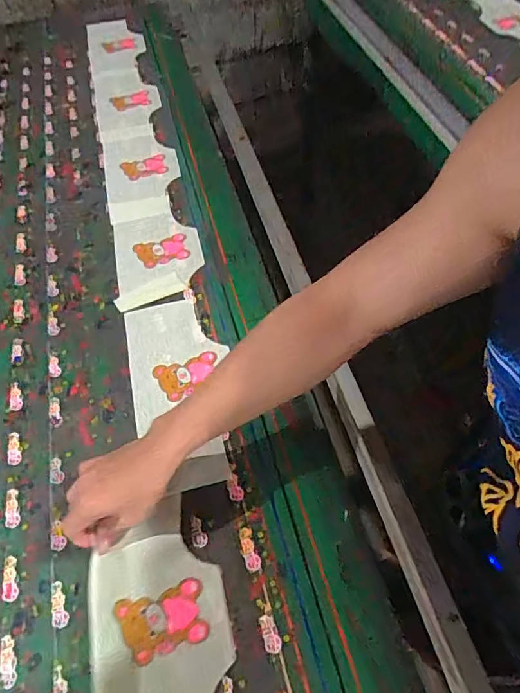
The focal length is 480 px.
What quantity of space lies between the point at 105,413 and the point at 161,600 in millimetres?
239

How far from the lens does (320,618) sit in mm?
483

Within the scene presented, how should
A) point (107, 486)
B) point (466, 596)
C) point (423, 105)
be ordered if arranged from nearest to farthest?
1. point (107, 486)
2. point (466, 596)
3. point (423, 105)

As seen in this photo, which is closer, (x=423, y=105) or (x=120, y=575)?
(x=120, y=575)

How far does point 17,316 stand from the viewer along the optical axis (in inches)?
28.05

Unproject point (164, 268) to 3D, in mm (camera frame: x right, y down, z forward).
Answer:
(-150, -123, 756)

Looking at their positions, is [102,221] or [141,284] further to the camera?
[102,221]

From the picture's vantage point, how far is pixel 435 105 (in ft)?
3.847

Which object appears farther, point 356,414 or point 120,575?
point 356,414

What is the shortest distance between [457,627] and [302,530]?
0.176 meters

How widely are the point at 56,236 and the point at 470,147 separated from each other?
694mm

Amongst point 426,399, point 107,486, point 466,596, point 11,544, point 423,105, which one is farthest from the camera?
point 423,105

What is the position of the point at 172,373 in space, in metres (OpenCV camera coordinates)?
(-0.118, 0.036, 0.651)

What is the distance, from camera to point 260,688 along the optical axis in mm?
454

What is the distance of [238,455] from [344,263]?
26.6 centimetres

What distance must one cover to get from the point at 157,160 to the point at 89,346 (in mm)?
435

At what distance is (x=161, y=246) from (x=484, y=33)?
3.203ft

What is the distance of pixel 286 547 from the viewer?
0.525 meters

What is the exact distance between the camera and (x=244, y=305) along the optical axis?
72.5cm

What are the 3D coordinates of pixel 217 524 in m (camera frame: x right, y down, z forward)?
(-0.047, 0.199, 0.536)

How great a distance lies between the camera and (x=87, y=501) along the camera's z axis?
47.1cm

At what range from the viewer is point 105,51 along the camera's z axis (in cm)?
113.8

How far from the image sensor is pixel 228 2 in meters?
2.061
